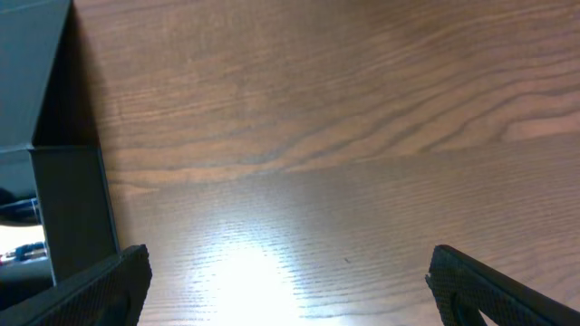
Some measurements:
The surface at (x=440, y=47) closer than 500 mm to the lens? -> Yep.
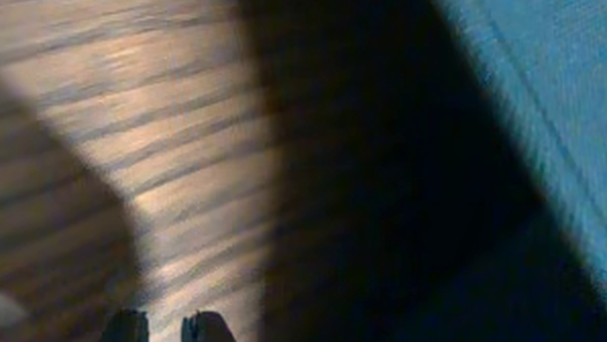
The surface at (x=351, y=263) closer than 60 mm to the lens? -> Nope.
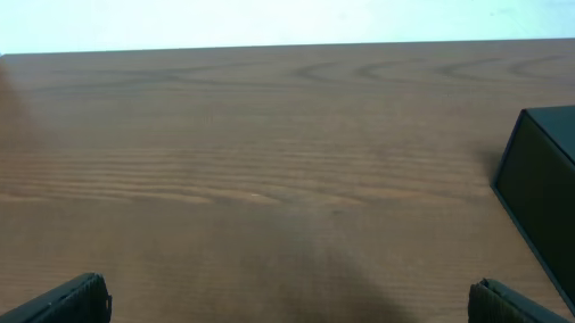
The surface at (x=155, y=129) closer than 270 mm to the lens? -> Nope.
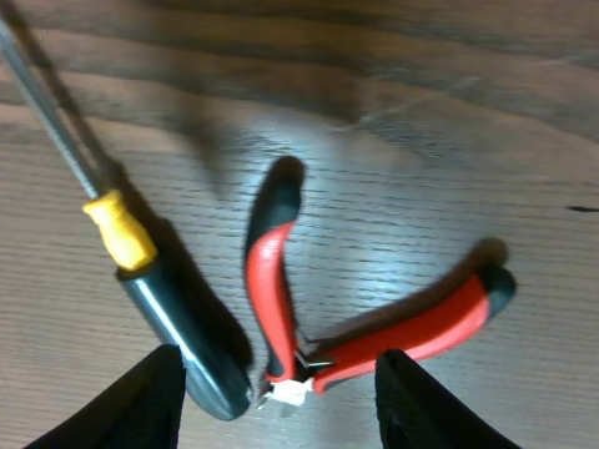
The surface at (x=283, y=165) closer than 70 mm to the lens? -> Nope.
